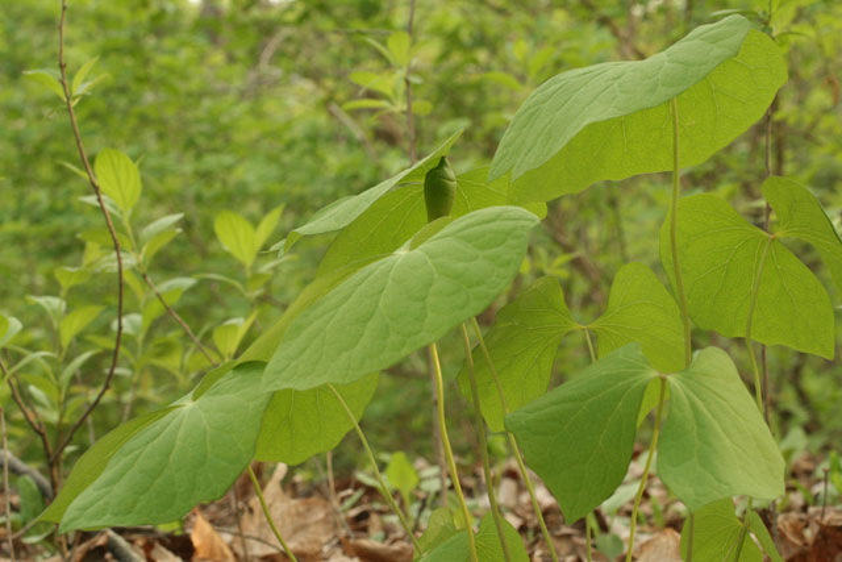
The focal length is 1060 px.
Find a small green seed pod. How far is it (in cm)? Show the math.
Location: (440, 190)
Edges: (432, 221), (445, 157)
Size in the image = √((445 − 432)² + (221 − 157)²) = 65 px
True size ≈ 2.6 cm
Distance = focal length × true size ÷ size in the image = 1060 × 2.6 ÷ 65 = 42.4 cm
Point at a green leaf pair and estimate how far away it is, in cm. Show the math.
Location: (687, 442)
Edges: (505, 424), (771, 437)
Size in the image = √((771 − 505)² + (437 − 424)²) = 266 px
True size ≈ 9.4 cm
Distance = focal length × true size ÷ size in the image = 1060 × 9.4 ÷ 266 = 37.5 cm
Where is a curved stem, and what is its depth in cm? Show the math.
Location: (675, 229)
Edges: (672, 100), (686, 363)
Size in the image = √((686 − 672)² + (363 − 100)²) = 263 px
True size ≈ 10.2 cm
Distance = focal length × true size ÷ size in the image = 1060 × 10.2 ÷ 263 = 41.1 cm
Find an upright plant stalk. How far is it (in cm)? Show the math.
Location: (376, 470)
Edges: (332, 384), (419, 552)
Size in the image = √((419 − 332)² + (552 − 384)²) = 189 px
True size ≈ 8.7 cm
Distance = focal length × true size ÷ size in the image = 1060 × 8.7 ÷ 189 = 48.8 cm
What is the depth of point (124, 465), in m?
0.379
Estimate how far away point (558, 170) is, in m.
0.439
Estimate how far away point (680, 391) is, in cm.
37.8
